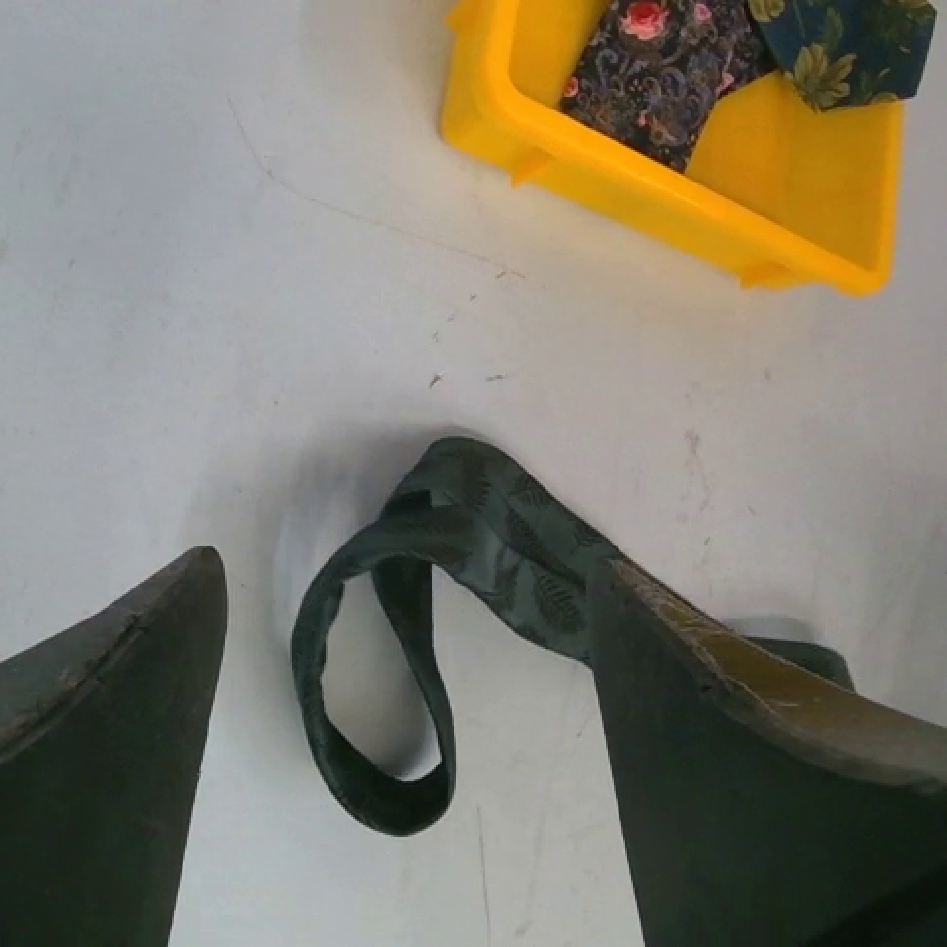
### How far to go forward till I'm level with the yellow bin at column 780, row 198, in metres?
0.334 metres

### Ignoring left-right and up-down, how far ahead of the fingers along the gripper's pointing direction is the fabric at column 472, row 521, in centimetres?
12.1 centimetres

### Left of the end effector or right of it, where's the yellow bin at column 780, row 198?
right

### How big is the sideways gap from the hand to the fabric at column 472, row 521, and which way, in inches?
right 1.1 inches

